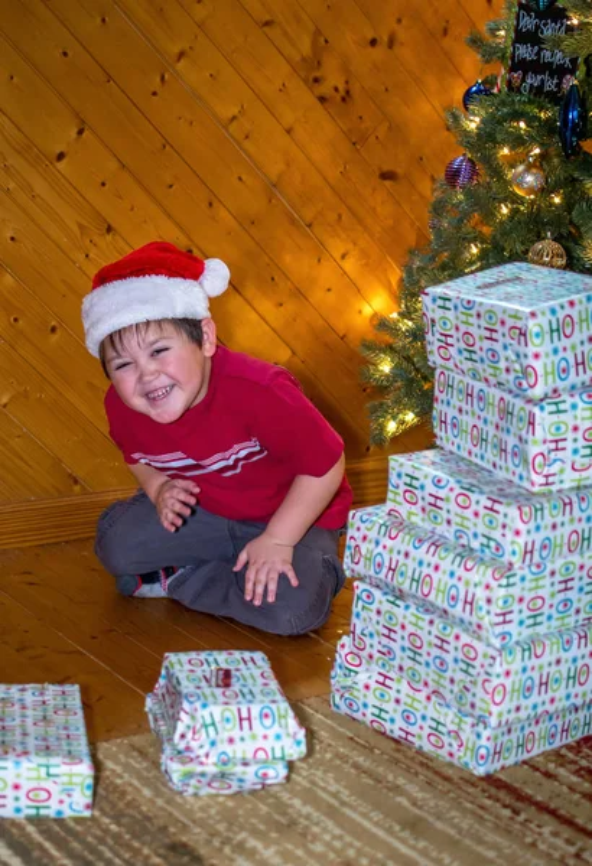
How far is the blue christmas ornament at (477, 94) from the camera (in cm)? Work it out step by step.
Edge pixels: (462, 107), (491, 87)
Physical span ≈ 7.0 cm
Apparent span = √((491 - 462)² + (107 - 87)²) = 35 px
Focal length ≈ 1260 px
Depth = focal length × physical span / apparent span = 1260 × 7.0 / 35 = 252.0 cm
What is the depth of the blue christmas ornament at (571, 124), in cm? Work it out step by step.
Edge pixels: (572, 84), (572, 155)
Physical span ≈ 12.1 cm
Apparent span = 155 - 84 = 71 px
Depth = focal length × physical span / apparent span = 1260 × 12.1 / 71 = 214.7 cm
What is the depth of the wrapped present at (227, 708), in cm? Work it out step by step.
Edge pixels: (154, 708), (291, 708)
Physical span ≈ 18.1 cm
Apparent span = 291 - 154 = 137 px
Depth = focal length × physical span / apparent span = 1260 × 18.1 / 137 = 166.5 cm
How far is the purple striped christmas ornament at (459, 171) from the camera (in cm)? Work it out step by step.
Edge pixels: (463, 154), (463, 187)
Physical span ≈ 6.9 cm
Apparent span = 187 - 154 = 33 px
Depth = focal length × physical span / apparent span = 1260 × 6.9 / 33 = 263.5 cm
